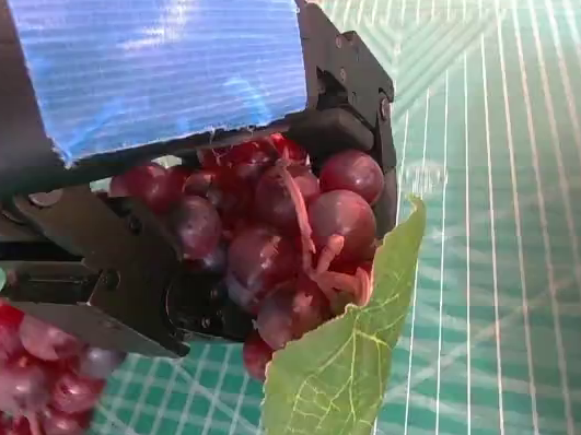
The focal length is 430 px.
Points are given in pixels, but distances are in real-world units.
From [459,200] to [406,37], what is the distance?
140 millimetres

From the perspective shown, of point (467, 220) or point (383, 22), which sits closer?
point (467, 220)

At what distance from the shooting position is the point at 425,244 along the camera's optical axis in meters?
0.17

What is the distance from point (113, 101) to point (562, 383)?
0.491ft

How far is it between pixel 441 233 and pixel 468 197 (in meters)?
0.02

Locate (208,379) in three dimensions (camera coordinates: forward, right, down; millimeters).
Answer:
(158, -30, 59)

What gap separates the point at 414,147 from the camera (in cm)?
21.0

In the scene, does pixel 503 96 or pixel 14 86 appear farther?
pixel 503 96

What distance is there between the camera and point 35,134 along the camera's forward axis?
0.05 meters

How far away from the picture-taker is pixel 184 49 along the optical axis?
2.36 inches

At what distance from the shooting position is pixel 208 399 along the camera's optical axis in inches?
6.05

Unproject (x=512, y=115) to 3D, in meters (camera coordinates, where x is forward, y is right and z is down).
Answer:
(0.210, 0.111, -0.051)

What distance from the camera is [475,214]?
17.9 cm

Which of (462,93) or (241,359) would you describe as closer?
(241,359)

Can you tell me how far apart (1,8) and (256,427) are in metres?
0.14

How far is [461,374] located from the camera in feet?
0.46

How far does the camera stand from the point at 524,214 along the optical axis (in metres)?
0.17

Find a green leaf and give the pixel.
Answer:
(344,366)
